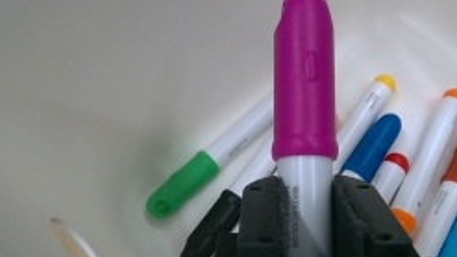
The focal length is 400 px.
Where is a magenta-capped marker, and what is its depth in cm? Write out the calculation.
Pixel: (302, 80)
Edge pixels: (274, 73), (333, 73)
Size in pixels = 333 − 274 = 59 px
True size ≈ 1.6 cm
Distance = focal length × true size ÷ size in pixels = 400 × 1.6 ÷ 59 = 10.8 cm
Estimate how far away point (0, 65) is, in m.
0.13
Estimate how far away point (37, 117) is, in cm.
14.9
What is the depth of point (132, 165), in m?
0.22
